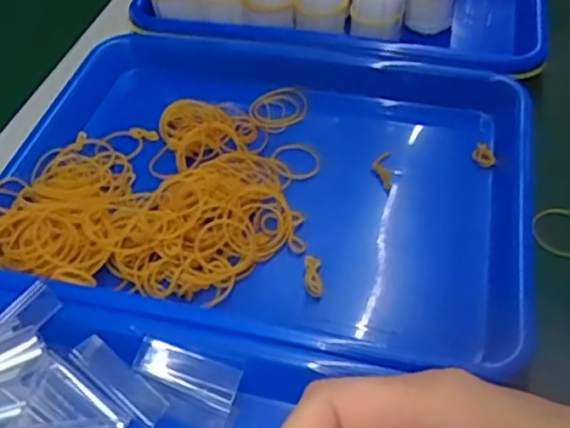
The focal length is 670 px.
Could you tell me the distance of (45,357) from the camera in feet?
1.08

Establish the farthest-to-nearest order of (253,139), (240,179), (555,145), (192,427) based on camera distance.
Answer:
(555,145)
(253,139)
(240,179)
(192,427)

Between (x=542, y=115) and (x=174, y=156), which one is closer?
(x=174, y=156)

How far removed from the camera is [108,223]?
41.0 centimetres

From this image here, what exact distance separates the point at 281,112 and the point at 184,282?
169mm

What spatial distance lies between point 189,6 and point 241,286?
248mm

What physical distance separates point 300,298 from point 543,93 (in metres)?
0.27

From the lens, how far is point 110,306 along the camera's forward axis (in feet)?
1.18

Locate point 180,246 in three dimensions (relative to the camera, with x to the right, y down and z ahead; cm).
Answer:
(-6.2, 1.9, 39.5)

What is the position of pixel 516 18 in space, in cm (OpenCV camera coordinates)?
(18.6, -15.8, 53.8)

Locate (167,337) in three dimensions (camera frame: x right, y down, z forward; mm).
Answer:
(-61, 63, 345)

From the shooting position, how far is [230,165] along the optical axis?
17.15 inches

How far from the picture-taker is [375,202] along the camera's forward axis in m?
0.44

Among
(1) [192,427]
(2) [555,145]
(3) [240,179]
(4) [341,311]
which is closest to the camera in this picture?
(1) [192,427]

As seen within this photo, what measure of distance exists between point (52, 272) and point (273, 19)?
0.26m

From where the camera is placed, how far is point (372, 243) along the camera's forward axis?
419mm

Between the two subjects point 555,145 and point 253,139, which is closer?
point 253,139

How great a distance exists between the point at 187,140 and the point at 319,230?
0.11 m

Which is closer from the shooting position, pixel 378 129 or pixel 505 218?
pixel 505 218

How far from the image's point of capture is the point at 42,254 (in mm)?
383

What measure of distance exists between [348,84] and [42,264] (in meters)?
0.25

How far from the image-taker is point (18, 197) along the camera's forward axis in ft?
1.37

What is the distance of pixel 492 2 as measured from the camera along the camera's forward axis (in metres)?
0.60
